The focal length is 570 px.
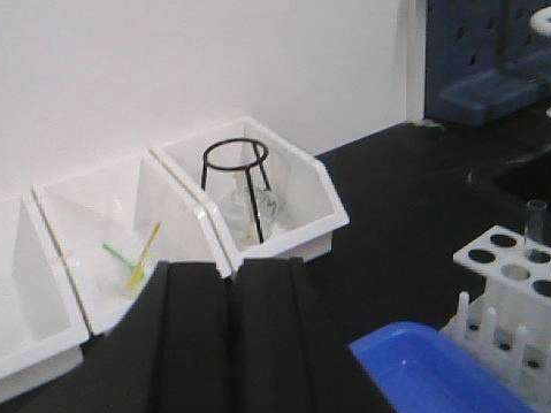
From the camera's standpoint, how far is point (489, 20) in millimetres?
965

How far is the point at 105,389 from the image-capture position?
3.07 inches

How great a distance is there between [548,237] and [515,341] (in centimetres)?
25.2

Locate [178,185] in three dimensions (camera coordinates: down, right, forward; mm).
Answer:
(-24, -116, 672)

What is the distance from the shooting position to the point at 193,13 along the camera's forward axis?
709 mm

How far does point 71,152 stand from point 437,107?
607 millimetres

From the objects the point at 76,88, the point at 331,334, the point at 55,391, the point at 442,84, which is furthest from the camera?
the point at 442,84

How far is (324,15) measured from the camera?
82.0 centimetres

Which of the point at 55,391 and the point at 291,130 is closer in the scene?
the point at 55,391

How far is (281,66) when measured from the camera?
82.0 cm

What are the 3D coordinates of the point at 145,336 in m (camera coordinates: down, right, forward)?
(0.021, -0.021, 0.094)

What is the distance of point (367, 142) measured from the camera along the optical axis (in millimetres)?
957

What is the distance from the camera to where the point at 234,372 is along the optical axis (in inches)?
3.53

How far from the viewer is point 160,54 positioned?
70.9cm

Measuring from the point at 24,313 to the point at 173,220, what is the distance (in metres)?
0.205

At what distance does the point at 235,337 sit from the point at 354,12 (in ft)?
2.700

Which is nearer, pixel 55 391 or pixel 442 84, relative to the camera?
pixel 55 391

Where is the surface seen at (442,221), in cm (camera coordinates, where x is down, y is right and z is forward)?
(1.8, 21.6, 76.3)

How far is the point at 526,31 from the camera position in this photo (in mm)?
1029

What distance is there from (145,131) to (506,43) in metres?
0.666

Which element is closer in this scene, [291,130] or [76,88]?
[76,88]

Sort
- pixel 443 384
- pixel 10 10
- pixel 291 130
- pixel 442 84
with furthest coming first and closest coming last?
pixel 442 84 → pixel 291 130 → pixel 10 10 → pixel 443 384

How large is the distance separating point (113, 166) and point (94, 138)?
1.78 inches
